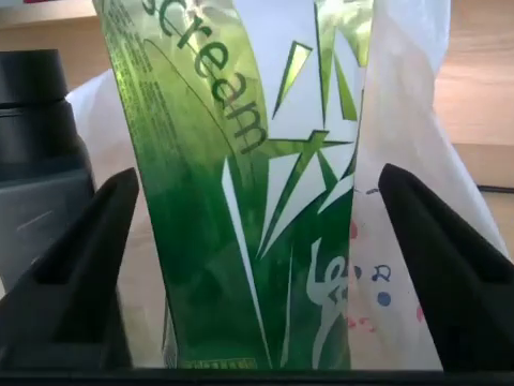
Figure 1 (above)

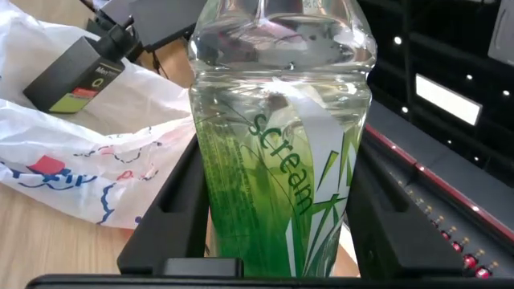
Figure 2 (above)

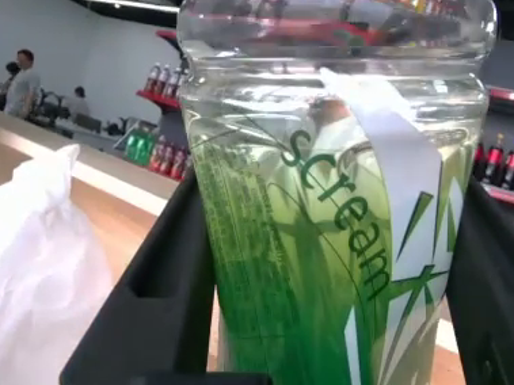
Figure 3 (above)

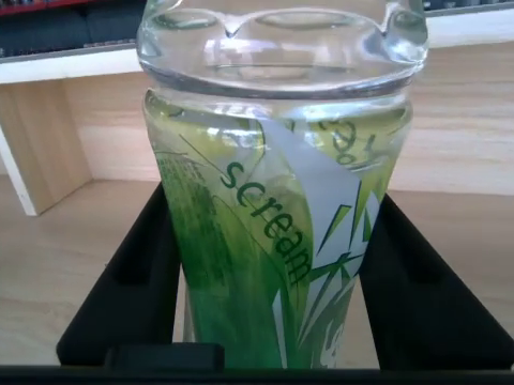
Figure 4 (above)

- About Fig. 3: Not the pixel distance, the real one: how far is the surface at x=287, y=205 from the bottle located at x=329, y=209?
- Just about 7 millimetres.
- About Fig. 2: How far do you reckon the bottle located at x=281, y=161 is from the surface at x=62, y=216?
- That's roughly 256 millimetres.
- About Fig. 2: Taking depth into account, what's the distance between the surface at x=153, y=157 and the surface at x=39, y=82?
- Roughly 175 millimetres in a straight line.
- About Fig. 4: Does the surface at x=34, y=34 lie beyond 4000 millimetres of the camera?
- no
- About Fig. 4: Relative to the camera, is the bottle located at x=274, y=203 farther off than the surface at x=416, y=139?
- no
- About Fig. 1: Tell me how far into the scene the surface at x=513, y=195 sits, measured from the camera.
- Looks like 338 millimetres.
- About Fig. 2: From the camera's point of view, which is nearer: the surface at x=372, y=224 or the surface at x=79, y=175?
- The surface at x=372, y=224, it seems.
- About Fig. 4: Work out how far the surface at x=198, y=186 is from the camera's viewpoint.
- About 80 millimetres from the camera.
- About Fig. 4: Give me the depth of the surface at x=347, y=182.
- The depth is 79 millimetres.
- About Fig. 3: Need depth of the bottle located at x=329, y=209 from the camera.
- Around 77 millimetres.
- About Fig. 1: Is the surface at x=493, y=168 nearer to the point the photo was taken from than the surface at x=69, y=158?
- no
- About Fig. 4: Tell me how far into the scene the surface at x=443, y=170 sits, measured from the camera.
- That's 349 millimetres.
